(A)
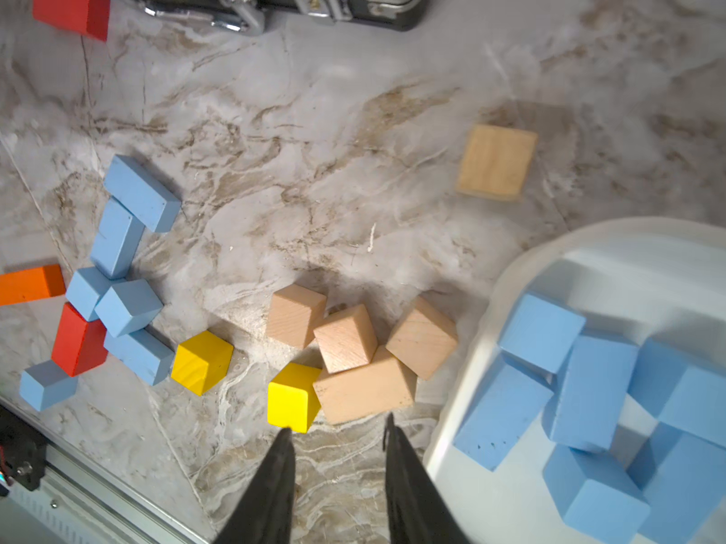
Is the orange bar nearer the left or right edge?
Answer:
left
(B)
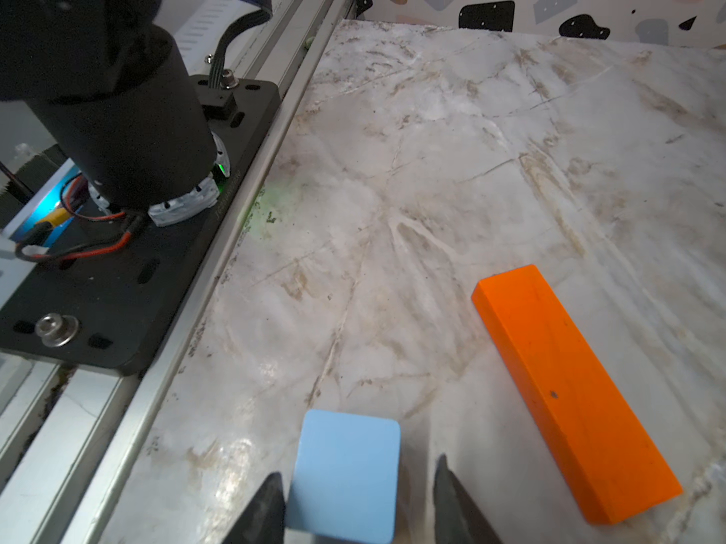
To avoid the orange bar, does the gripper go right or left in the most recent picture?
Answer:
left
